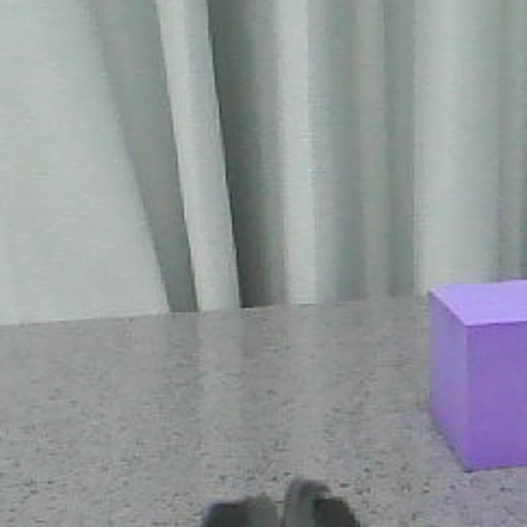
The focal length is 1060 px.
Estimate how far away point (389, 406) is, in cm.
48.9
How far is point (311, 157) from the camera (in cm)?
65.3
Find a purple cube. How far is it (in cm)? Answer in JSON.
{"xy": [525, 350], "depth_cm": 40.4}
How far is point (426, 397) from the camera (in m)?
0.498
